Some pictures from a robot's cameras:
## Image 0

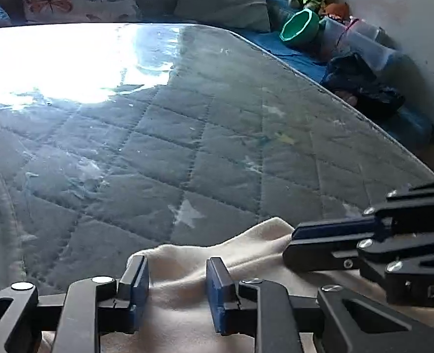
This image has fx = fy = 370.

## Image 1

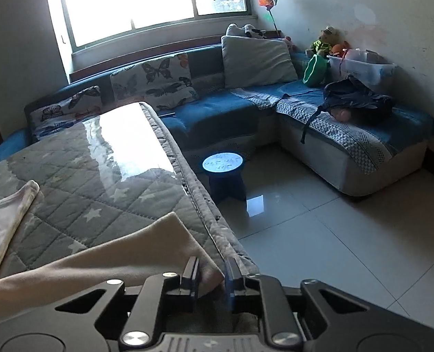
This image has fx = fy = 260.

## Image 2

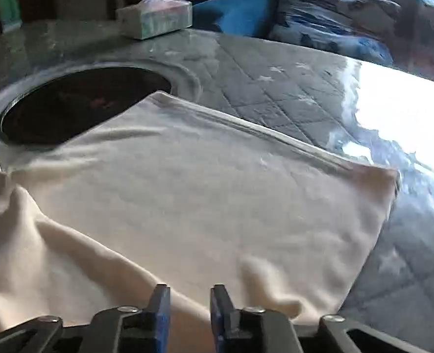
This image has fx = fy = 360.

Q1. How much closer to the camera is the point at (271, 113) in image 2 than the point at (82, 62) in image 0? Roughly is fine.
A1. 2 inches.

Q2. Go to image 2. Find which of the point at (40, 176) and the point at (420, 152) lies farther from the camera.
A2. The point at (420, 152).

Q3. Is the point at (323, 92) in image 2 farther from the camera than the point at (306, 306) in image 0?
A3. Yes.

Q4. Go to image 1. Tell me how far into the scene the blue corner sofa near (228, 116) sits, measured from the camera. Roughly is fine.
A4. About 59 inches.

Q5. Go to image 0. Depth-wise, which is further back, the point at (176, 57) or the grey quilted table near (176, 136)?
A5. The point at (176, 57).

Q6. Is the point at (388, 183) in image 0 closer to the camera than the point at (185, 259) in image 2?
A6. No.

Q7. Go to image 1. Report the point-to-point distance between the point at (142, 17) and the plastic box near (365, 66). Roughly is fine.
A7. About 89 inches.

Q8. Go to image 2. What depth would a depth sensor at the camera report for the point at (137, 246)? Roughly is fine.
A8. About 8 inches.

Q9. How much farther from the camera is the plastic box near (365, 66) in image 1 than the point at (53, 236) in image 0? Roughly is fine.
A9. 42 inches.

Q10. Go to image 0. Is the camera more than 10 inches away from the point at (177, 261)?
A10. No.

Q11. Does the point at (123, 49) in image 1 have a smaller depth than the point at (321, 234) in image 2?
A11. No.

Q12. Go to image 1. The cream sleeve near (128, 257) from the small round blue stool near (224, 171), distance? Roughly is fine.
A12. About 41 inches.

